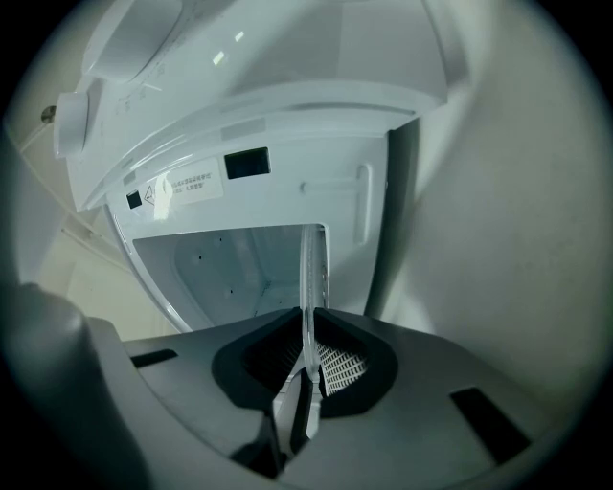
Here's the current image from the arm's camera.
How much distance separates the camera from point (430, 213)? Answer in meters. 0.057 m.
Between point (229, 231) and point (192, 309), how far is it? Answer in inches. 7.4 in.
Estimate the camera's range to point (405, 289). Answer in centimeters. 8.1 cm.
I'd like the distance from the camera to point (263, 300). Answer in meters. 0.376 m.
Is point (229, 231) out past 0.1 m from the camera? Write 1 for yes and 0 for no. 1
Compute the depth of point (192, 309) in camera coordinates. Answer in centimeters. 15.1 cm.
